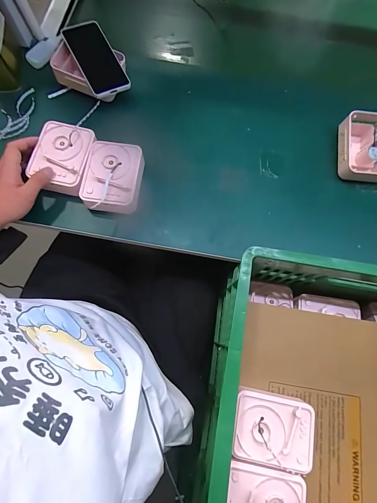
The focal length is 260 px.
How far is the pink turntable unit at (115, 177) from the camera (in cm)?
50.1
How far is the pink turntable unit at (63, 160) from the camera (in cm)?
50.1
